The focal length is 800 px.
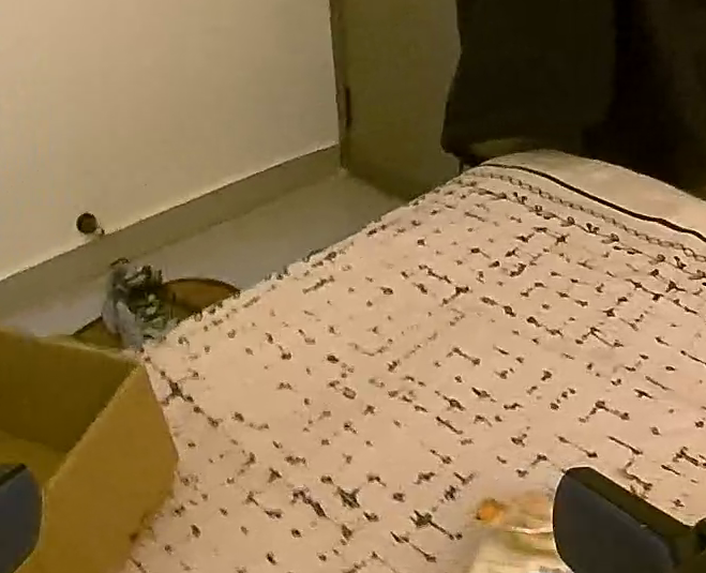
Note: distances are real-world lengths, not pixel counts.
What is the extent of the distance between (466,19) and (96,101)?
0.844m

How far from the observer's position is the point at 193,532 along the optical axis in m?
0.438

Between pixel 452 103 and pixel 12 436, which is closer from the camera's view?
pixel 12 436

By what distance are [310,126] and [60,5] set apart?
667 millimetres

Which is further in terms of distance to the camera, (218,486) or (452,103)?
(452,103)

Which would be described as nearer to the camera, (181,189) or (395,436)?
(395,436)

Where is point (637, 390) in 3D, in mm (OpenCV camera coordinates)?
(186, 67, 496)

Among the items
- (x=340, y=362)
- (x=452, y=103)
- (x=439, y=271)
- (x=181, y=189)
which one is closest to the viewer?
(x=340, y=362)

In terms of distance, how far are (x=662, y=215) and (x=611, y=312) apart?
0.151 metres

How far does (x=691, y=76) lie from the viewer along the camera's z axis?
25.90 inches

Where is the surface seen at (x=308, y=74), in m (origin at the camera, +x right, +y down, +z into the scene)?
(-0.097, -0.474, 1.749)

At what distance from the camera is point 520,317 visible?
575 mm

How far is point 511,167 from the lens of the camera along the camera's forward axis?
30.06 inches

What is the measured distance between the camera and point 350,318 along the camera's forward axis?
59.4 cm

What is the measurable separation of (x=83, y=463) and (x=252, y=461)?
140 millimetres

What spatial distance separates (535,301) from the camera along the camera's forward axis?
0.585 metres

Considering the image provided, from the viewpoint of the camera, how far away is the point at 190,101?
5.181 ft

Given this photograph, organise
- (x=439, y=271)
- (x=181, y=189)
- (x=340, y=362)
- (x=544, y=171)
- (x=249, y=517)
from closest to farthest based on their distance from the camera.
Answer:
(x=249, y=517) → (x=340, y=362) → (x=439, y=271) → (x=544, y=171) → (x=181, y=189)

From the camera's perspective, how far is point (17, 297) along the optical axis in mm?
1453

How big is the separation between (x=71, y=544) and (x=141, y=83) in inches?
50.42

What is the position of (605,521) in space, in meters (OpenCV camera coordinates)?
(0.036, 0.033, 0.107)

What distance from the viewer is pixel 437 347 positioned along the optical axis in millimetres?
556

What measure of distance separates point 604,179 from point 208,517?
1.595 feet
